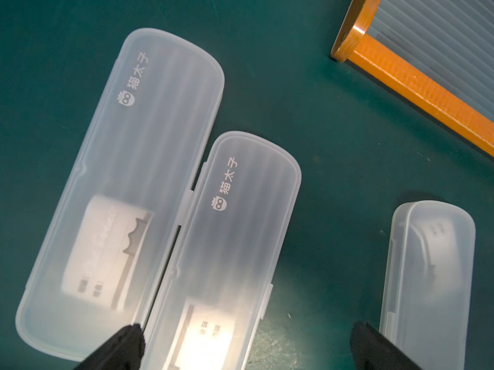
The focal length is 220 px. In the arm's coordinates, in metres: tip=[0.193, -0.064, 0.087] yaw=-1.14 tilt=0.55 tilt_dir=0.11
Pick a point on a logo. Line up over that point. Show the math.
Logo: pixel (220, 203)
Going straight down, the gripper lands at: (232, 277)
Error right in the picture: about -0.009 m
Error up in the picture: about 0.050 m
Picture right, in the arm's axes = (cos(yaw), sin(yaw)) = (cos(-1.14), sin(-1.14)) = (0.418, -0.909)
Picture up, in the arm's axes = (-sin(yaw), cos(yaw)) = (0.909, 0.418)
Move = error right * picture right + error up * picture up = -0.009 * (0.418, -0.909) + 0.050 * (0.909, 0.418) = (0.042, 0.029) m
Goal = tip + move = (0.193, -0.064) + (0.042, 0.029) = (0.235, -0.035) m
Length of the move = sqrt(0.042^2 + 0.029^2) = 0.051 m
Lined up to begin with (within 0.02 m)? 0.051 >= 0.02, so no
